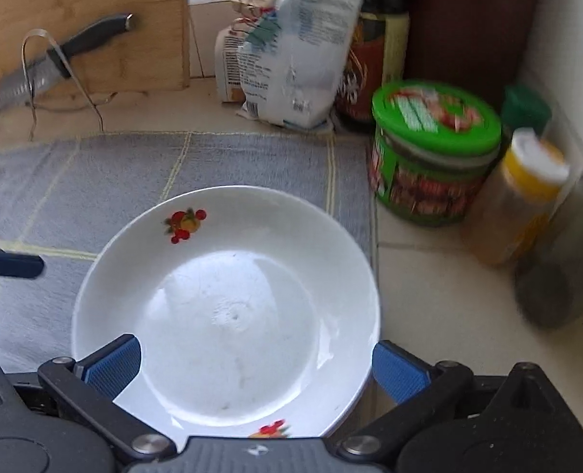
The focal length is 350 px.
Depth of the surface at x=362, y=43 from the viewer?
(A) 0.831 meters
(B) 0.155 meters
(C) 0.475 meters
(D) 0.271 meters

(D)

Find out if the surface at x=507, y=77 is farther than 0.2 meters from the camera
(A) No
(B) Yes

(B)

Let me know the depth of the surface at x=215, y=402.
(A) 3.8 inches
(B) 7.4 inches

(B)

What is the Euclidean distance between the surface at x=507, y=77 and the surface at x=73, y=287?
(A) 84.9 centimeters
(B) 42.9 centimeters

(B)

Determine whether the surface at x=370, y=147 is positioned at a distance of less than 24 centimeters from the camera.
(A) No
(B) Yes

(A)

